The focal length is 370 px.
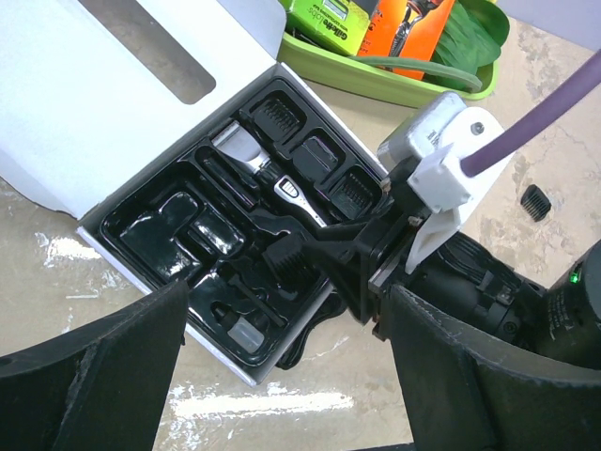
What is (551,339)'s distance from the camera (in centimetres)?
16.8

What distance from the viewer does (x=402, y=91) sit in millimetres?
479

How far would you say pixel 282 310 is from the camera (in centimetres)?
35.7

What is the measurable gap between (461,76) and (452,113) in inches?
12.19

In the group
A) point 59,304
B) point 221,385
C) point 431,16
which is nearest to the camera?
point 59,304

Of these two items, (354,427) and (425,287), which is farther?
(354,427)

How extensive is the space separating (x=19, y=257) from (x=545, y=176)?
0.747 meters

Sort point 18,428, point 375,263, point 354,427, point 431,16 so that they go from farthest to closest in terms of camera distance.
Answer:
point 431,16
point 354,427
point 375,263
point 18,428

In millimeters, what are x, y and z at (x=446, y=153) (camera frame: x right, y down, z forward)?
(56, -30, 146)

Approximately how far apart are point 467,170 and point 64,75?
1.131ft

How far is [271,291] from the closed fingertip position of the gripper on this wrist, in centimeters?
21.5

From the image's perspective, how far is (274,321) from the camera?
0.352 m

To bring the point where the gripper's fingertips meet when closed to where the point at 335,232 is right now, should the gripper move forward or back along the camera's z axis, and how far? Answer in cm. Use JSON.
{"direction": "forward", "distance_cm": 14.5}

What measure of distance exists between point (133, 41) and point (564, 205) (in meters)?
0.705

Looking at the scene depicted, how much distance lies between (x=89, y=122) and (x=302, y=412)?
14.02 inches

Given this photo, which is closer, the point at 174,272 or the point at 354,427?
the point at 174,272

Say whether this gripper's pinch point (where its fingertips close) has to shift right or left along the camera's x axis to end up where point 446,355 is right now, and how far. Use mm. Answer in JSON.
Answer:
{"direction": "right", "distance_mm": 42}

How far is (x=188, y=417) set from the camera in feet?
1.167

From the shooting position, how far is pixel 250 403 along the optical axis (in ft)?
1.244

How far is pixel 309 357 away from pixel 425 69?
0.350 metres

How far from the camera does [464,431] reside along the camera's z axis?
7.8 cm

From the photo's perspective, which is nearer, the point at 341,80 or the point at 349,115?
the point at 341,80

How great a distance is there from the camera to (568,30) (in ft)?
2.372

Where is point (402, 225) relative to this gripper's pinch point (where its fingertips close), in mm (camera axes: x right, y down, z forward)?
(59, -26, 48)

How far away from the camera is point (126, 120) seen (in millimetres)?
330

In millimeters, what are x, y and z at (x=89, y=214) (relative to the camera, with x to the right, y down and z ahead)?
(-183, -12, 306)

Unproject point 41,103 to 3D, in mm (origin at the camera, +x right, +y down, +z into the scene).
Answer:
(-225, -106, 307)
